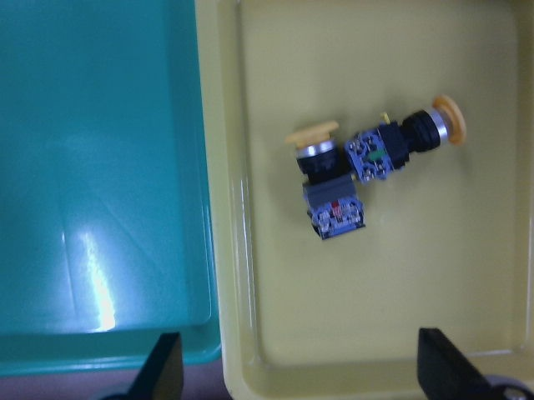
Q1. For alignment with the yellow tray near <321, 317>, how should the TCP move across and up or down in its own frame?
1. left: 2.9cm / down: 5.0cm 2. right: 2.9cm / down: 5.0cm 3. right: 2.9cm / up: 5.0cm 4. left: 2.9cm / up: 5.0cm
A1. 2.

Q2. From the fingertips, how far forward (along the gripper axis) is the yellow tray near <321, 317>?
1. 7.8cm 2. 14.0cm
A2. 2.

